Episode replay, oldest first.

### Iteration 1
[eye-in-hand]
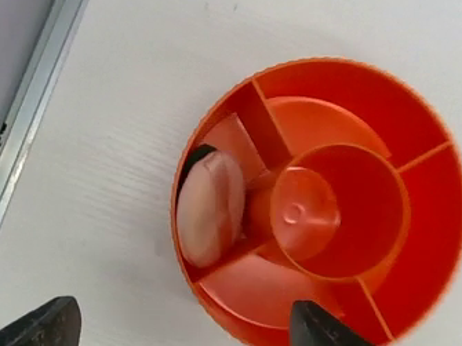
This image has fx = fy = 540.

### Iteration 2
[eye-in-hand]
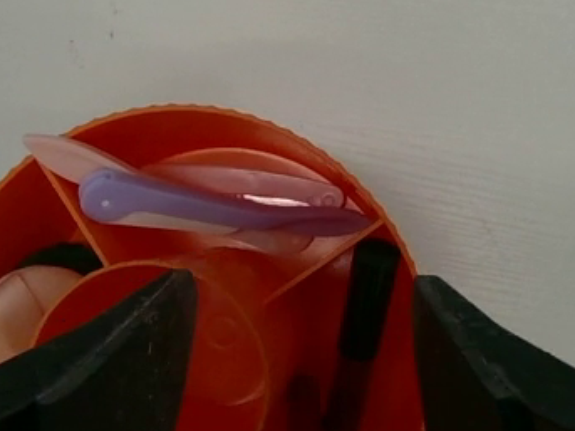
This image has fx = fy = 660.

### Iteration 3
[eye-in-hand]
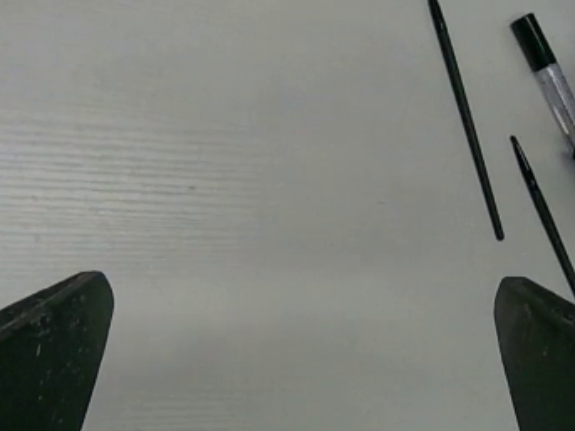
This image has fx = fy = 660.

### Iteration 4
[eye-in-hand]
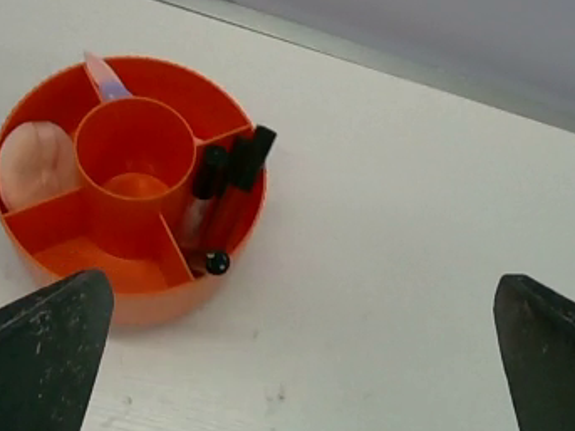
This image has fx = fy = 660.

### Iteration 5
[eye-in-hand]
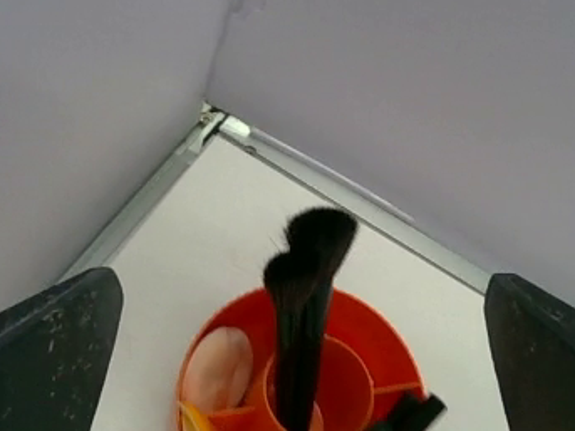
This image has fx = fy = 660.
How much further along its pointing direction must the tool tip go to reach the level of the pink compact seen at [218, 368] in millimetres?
roughly 86 millimetres

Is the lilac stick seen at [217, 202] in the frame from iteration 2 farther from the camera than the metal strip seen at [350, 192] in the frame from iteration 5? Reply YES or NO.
NO

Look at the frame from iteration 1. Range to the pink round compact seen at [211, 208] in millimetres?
roughly 266 millimetres

